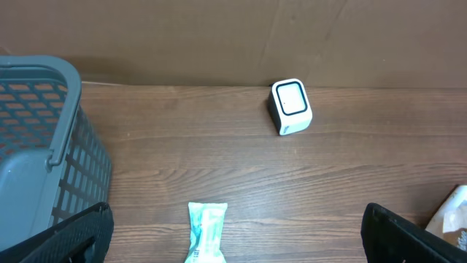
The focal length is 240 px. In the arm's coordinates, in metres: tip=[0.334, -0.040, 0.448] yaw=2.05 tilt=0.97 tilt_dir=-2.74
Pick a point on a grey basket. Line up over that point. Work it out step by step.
Grey basket: pixel (55, 165)
Spot straight below the gripper: (209, 253)
Gap right in the image ≈ -0.202 m
Gap up in the image ≈ 0.088 m
Image right, in the arm's axes = (cos(yaw), sin(yaw)) = (cos(2.05), sin(2.05)) = (-0.461, 0.887)
Image up, in the arm's axes = (-sin(yaw), cos(yaw)) = (-0.887, -0.461)
Move = gap right * image right + gap up * image up = -0.202 * (-0.461, 0.887) + 0.088 * (-0.887, -0.461) = (0.015, -0.220) m
Goal = tip + move = (0.334, -0.040) + (0.015, -0.220) = (0.349, -0.260) m
Length of the move = sqrt(0.015^2 + (-0.220)^2) = 0.221 m
Already lined up (within 0.02 m)? 0.221 >= 0.02, so no
